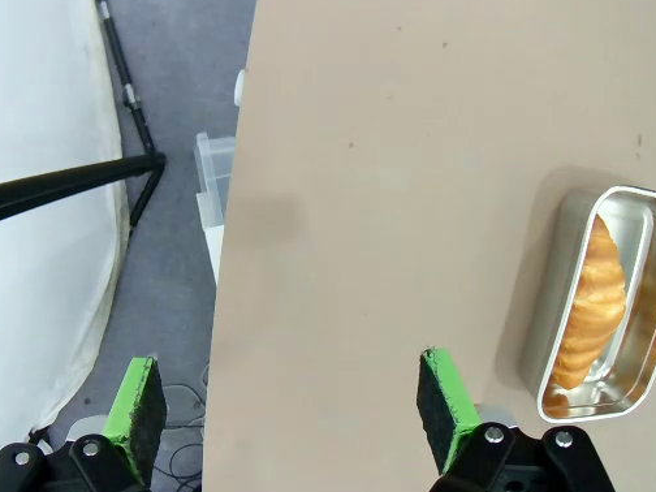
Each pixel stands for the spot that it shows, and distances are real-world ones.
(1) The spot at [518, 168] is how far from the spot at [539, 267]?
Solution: Around 81mm
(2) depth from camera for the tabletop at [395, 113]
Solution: Around 302mm
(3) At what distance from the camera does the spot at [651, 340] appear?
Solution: Around 332mm
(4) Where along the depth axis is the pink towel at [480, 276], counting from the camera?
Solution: I can't find the pink towel in this picture.
